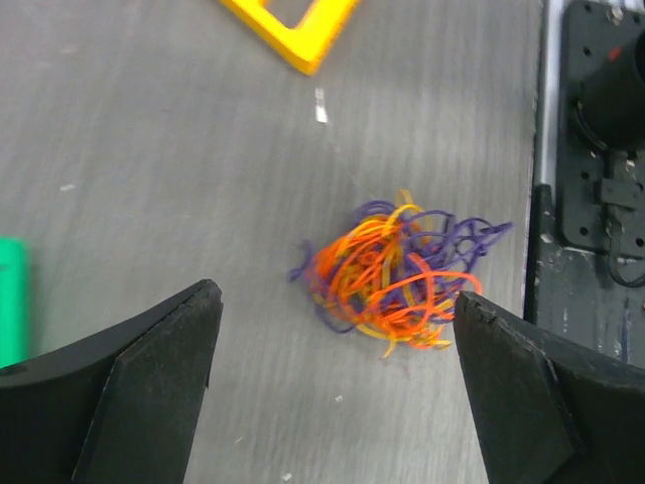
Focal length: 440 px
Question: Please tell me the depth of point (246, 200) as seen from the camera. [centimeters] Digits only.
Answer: 27.4

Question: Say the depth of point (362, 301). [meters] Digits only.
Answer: 0.241

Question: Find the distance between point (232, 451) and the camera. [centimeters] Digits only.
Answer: 23.9

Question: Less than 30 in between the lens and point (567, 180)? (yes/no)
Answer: Yes

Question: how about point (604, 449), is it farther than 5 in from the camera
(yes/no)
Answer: No

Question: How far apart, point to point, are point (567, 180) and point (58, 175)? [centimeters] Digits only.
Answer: 32.5

